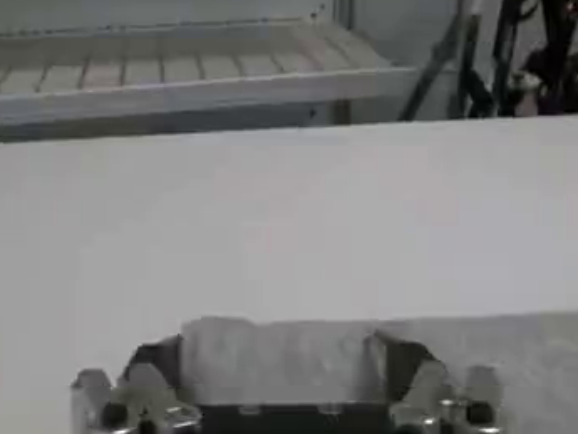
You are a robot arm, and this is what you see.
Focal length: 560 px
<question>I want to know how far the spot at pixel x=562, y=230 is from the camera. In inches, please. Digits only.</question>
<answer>12.7</answer>
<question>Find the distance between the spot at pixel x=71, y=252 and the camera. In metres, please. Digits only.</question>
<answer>0.289</answer>
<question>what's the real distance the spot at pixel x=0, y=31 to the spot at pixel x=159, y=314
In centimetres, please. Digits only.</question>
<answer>97.4</answer>
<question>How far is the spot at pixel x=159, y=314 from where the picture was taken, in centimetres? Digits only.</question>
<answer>24.9</answer>
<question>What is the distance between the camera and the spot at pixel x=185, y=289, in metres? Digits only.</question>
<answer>0.265</answer>
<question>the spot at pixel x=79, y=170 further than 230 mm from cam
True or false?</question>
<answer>true</answer>
